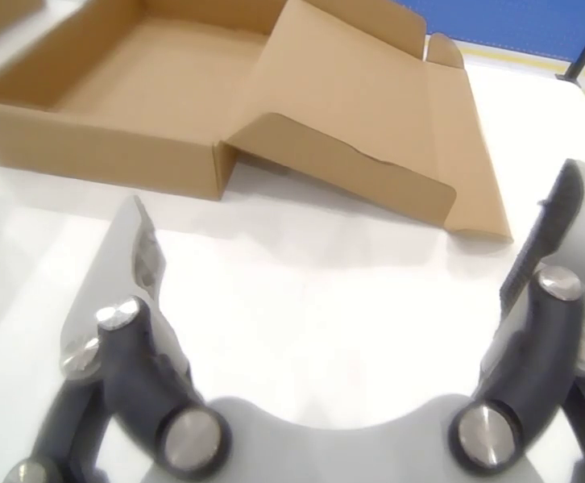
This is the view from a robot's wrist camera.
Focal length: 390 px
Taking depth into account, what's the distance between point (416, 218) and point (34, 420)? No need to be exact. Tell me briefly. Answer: Straight-line distance, point (416, 218) to point (34, 420): 291 millimeters.
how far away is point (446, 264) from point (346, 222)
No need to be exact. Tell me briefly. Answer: Point (446, 264) lies at a distance from point (346, 222) of about 92 millimeters.
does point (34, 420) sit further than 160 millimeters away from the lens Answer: yes
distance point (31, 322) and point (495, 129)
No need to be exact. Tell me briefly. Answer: Point (495, 129) lies at a distance from point (31, 322) of about 481 millimeters.
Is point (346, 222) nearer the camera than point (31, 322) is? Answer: no
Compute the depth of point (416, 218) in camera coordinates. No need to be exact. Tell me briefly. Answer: From the lens, point (416, 218) is about 331 millimeters away.
